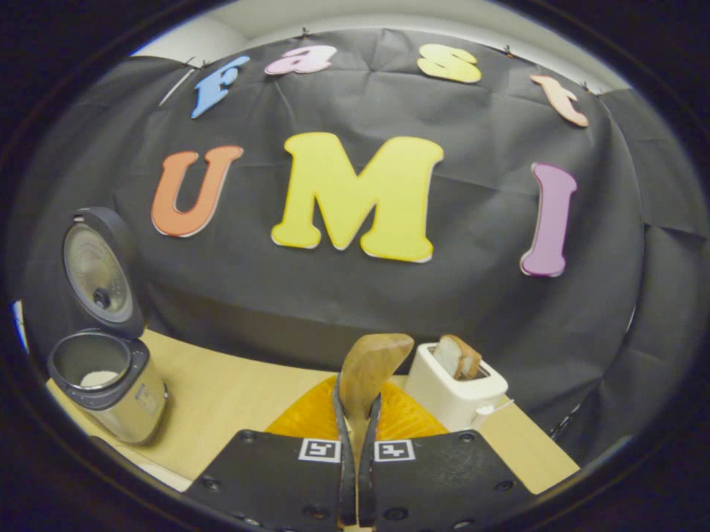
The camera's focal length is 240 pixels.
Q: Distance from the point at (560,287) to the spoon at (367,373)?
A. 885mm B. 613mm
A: B
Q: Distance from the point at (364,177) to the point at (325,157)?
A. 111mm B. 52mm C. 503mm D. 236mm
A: A
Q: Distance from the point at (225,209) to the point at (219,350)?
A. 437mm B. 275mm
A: A
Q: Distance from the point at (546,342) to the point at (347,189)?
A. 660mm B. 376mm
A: A
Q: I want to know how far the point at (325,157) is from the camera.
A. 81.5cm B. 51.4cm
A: B
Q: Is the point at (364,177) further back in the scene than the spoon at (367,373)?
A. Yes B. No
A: A
